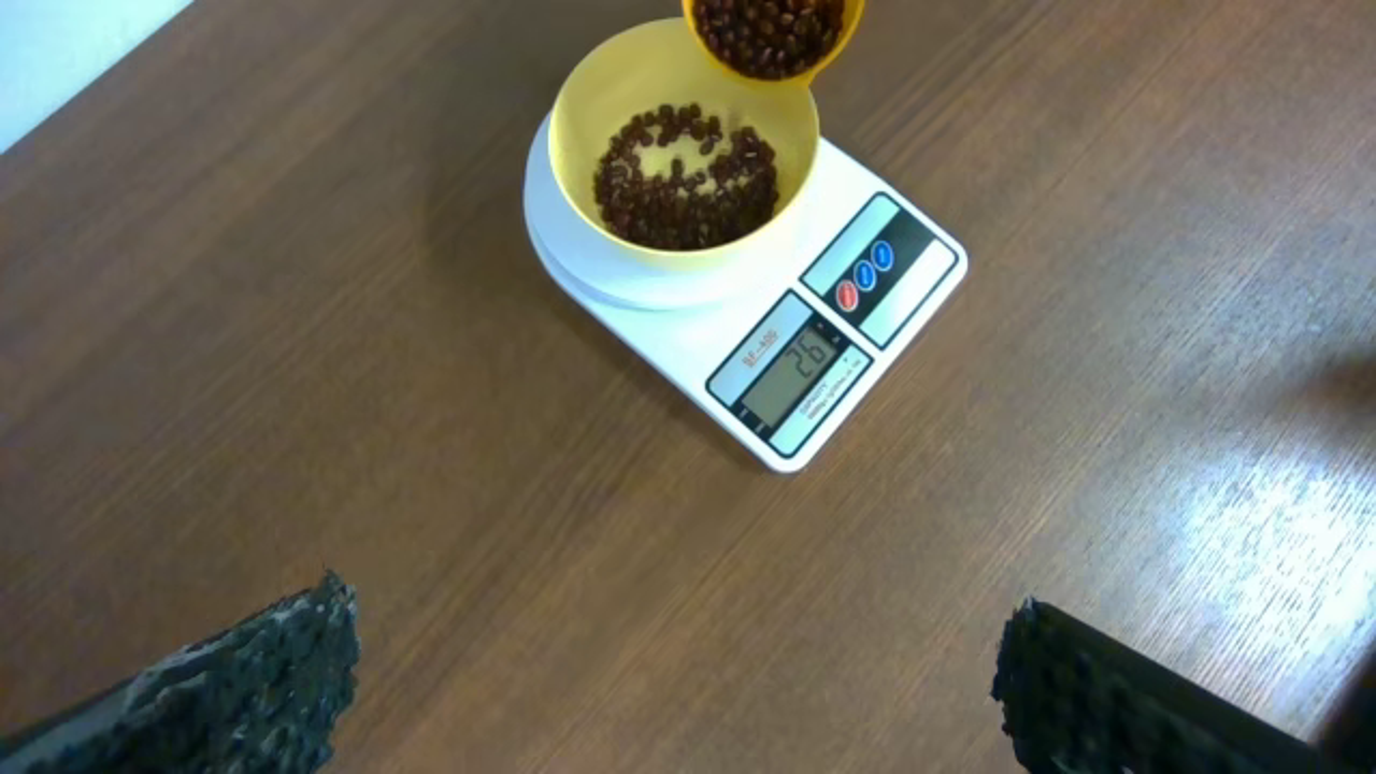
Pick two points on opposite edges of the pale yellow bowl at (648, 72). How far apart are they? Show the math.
True span ~ 11.8 cm
Edges: (562, 87), (787, 207)
Span in the image = sqrt((787 - 562)**2 + (207 - 87)**2) = 255 px
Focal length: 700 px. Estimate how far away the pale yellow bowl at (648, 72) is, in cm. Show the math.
Distance = focal length * true span / span in the image = 700 * 11.8 / 255 = 32.4 cm
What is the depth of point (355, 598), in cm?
34.3
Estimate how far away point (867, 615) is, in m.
0.331
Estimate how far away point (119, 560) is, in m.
0.354
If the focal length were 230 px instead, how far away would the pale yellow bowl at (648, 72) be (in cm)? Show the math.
Distance = focal length * true span / span in the image = 230 * 11.8 / 255 = 10.6 cm
